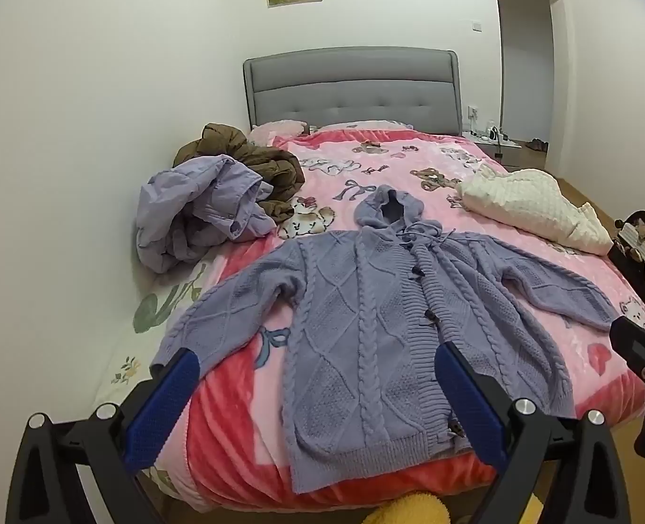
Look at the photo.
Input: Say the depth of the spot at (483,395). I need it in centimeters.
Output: Approx. 7.2 cm.
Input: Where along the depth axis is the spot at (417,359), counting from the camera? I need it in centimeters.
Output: Approx. 44.5 cm.
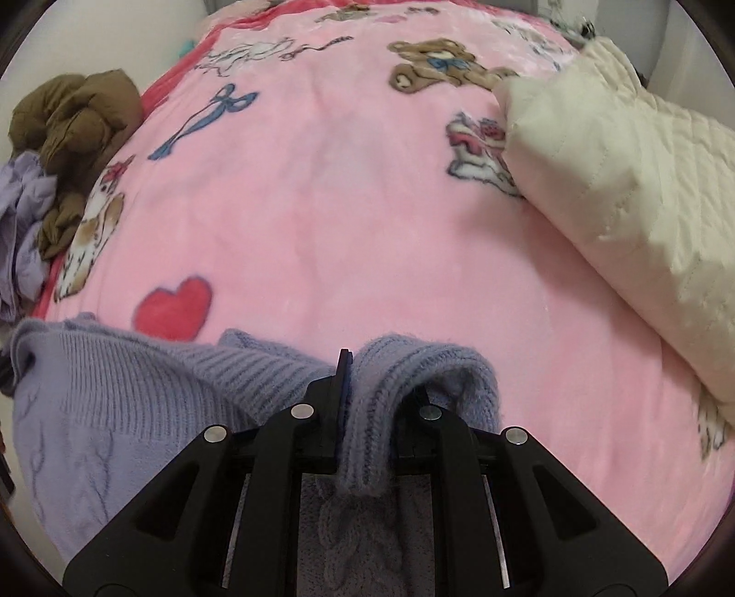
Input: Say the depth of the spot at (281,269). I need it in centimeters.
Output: Approx. 18.6 cm.
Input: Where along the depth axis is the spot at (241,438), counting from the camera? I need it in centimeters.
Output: Approx. 6.7 cm.
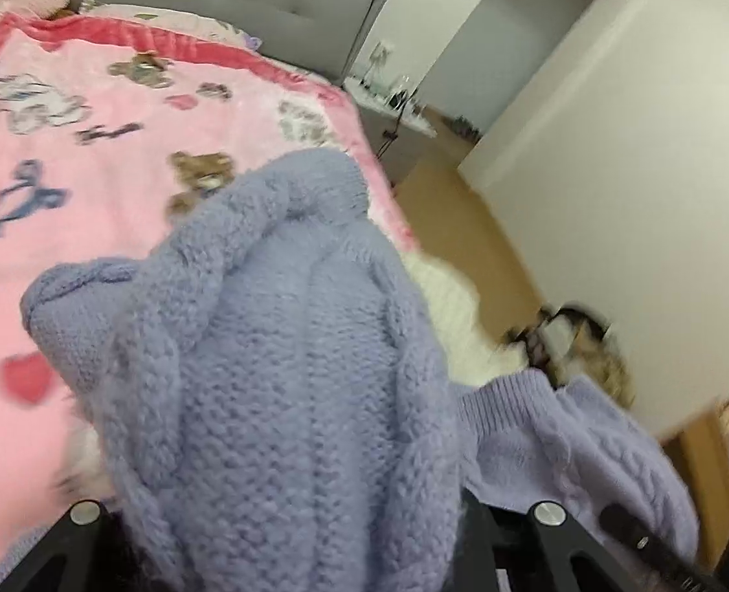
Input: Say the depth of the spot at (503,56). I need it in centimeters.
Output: Approx. 251.3 cm.
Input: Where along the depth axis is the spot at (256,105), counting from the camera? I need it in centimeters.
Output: Approx. 92.7 cm.
